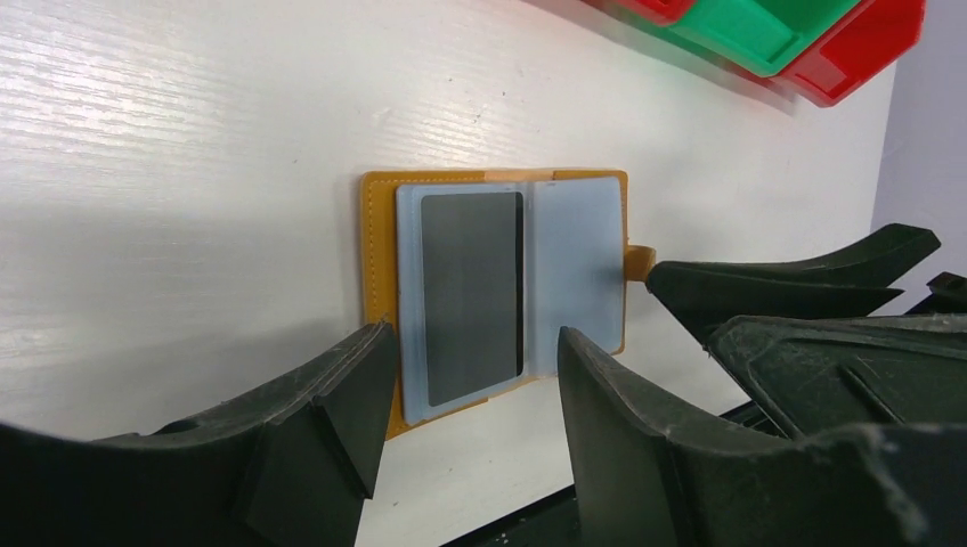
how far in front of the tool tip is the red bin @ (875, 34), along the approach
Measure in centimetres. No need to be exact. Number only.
29
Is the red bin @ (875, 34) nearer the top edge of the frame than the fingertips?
yes
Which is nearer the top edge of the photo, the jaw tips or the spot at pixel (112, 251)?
the spot at pixel (112, 251)
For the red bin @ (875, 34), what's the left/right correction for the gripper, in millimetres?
283 right
